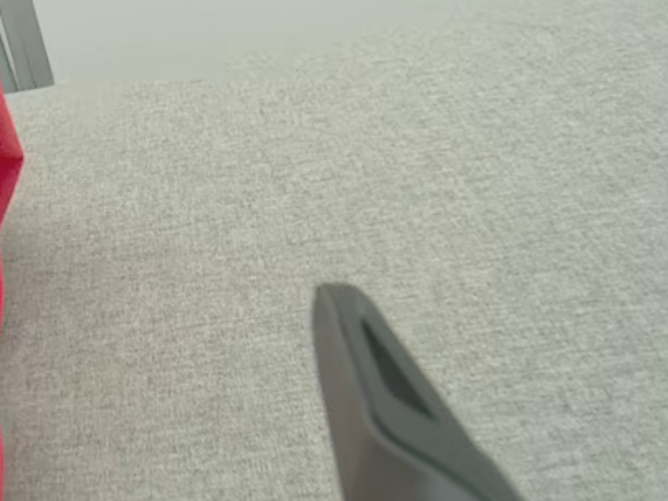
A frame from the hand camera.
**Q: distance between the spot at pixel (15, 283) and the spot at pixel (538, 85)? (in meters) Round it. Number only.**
0.22

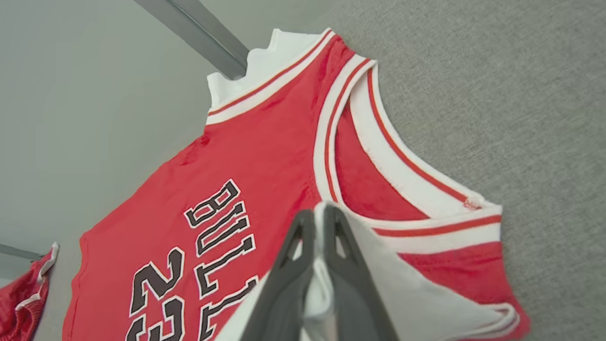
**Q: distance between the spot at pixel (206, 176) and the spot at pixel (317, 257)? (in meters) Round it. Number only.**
0.25

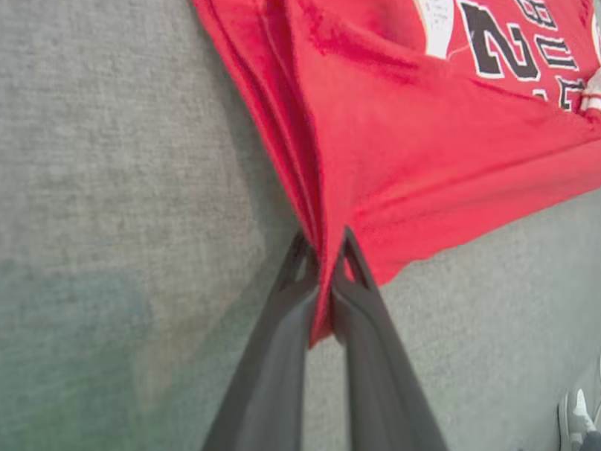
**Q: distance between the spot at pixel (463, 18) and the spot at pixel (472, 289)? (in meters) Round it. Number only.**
0.14

